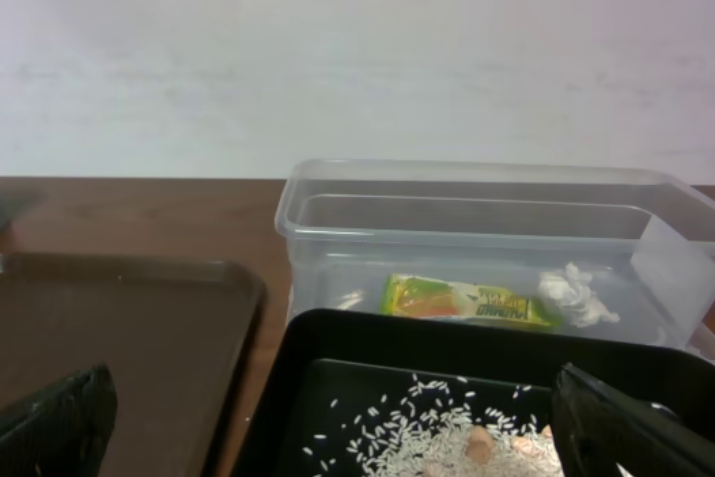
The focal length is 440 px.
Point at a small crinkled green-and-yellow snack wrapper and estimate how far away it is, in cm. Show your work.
Pixel: (422, 298)
Edges: (385, 293), (550, 311)
Size in pixels = sqrt((550 - 385)^2 + (311 - 293)^2) = 166 px
Actual size ≈ 12.2 cm
Distance from the camera = focal length * actual size / size in pixels = 440 * 12.2 / 166 = 32.3 cm
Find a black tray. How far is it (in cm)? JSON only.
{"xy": [352, 354], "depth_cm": 32.2}
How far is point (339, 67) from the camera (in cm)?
54.4
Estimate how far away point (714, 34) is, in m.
0.51
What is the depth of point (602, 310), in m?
0.32
